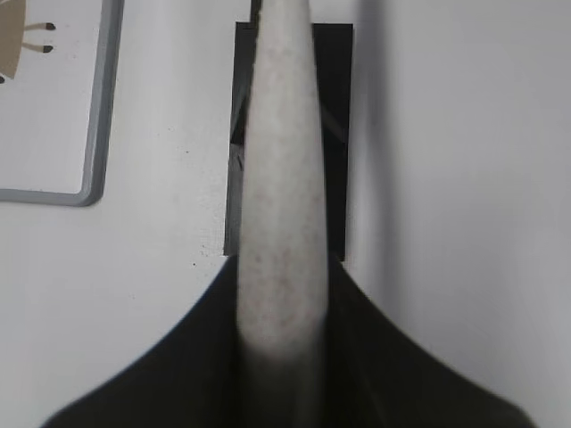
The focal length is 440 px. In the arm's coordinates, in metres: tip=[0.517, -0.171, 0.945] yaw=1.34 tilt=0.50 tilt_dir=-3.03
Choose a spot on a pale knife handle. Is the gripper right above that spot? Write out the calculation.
Pale knife handle: pixel (280, 178)
Where the gripper would land: (283, 289)
Offset right in the image: about 0.005 m
Offset up in the image: about 0.028 m
Image right, in the arm's axes = (cos(yaw), sin(yaw)) = (cos(1.34), sin(1.34)) = (0.229, 0.973)
Image up, in the arm's axes = (-sin(yaw), cos(yaw)) = (-0.973, 0.229)
Move = offset right * image right + offset up * image up = 0.005 * (0.229, 0.973) + 0.028 * (-0.973, 0.229) = (-0.026, 0.011) m
Goal = tip + move = (0.517, -0.171) + (-0.026, 0.011) = (0.491, -0.160) m
Distance to move = sqrt((-0.026)^2 + 0.011^2) = 0.028 m
Lined up (within 0.02 m)? 0.028 >= 0.02, so no
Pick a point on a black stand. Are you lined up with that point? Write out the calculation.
Black stand: pixel (338, 134)
Where the gripper would land: (283, 289)
Offset right in the image: about 0.011 m
Offset up in the image: about 0.067 m
Image right, in the arm's axes = (cos(yaw), sin(yaw)) = (cos(1.34), sin(1.34)) = (0.229, 0.973)
Image up, in the arm's axes = (-sin(yaw), cos(yaw)) = (-0.973, 0.229)
Move = offset right * image right + offset up * image up = 0.011 * (0.229, 0.973) + 0.067 * (-0.973, 0.229) = (-0.063, 0.026) m
Goal = tip + move = (0.517, -0.171) + (-0.063, 0.026) = (0.454, -0.145) m
Distance to move = sqrt((-0.063)^2 + 0.026^2) = 0.068 m
Lined up (within 0.02 m)? 0.068 >= 0.02, so no
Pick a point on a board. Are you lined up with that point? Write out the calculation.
Board: pixel (54, 134)
Where the gripper would land: (283, 289)
Offset right in the image: about -0.180 m
Offset up in the image: about 0.076 m
Image right, in the arm's axes = (cos(yaw), sin(yaw)) = (cos(1.34), sin(1.34)) = (0.229, 0.973)
Image up, in the arm's axes = (-sin(yaw), cos(yaw)) = (-0.973, 0.229)
Move = offset right * image right + offset up * image up = -0.180 * (0.229, 0.973) + 0.076 * (-0.973, 0.229) = (-0.115, -0.158) m
Goal = tip + move = (0.517, -0.171) + (-0.115, -0.158) = (0.402, -0.329) m
Distance to move = sqrt((-0.115)^2 + (-0.158)^2) = 0.195 m
Lined up (within 0.02 m)? 0.195 >= 0.02, so no
